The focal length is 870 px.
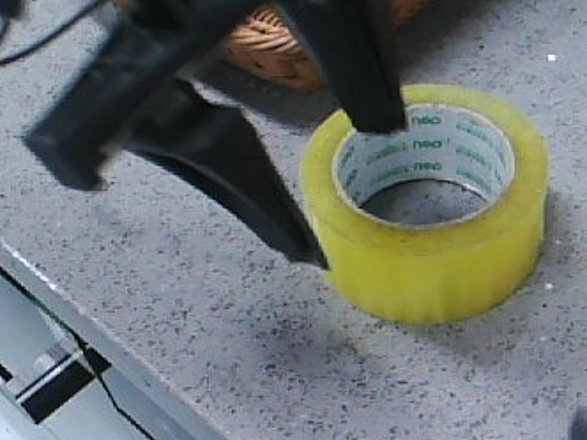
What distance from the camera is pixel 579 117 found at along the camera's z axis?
46.4 centimetres

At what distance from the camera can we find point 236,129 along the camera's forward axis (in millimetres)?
292

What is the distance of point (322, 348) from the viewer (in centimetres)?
38.4

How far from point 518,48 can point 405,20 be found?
0.239ft

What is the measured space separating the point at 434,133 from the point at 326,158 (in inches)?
2.40

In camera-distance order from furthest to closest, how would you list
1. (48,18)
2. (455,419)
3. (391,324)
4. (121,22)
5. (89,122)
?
1. (48,18)
2. (391,324)
3. (455,419)
4. (121,22)
5. (89,122)

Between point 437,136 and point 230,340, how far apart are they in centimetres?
14.1

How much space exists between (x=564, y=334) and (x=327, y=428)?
4.38 inches

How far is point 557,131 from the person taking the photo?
0.459 meters

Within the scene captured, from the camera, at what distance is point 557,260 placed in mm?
400

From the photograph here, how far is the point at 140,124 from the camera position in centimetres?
28.4

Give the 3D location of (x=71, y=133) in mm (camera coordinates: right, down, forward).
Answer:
(-63, -24, 255)

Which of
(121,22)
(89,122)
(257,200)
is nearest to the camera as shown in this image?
(89,122)

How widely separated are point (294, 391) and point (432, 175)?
142mm

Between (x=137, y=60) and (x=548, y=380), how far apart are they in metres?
0.212

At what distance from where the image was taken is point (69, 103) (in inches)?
10.31

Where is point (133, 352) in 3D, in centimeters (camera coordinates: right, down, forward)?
(-7.2, 6.0, 39.5)

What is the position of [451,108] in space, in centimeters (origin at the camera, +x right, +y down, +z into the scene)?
(7.5, -5.2, 41.1)

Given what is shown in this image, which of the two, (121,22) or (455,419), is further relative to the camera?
(455,419)

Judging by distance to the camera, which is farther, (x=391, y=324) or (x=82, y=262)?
(x=82, y=262)

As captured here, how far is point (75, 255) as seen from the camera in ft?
1.455

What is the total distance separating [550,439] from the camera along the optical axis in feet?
1.106

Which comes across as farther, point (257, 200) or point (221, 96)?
point (221, 96)
